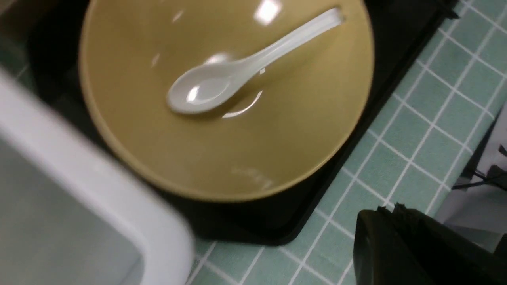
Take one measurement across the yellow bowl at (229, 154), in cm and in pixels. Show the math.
True size ≈ 21.0 cm
Opposite edges: (85, 101), (366, 101)
Size in pixels = 366 - 85 = 281 px
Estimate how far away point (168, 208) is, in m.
0.196
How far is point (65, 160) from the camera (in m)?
0.188
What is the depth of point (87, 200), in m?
0.187
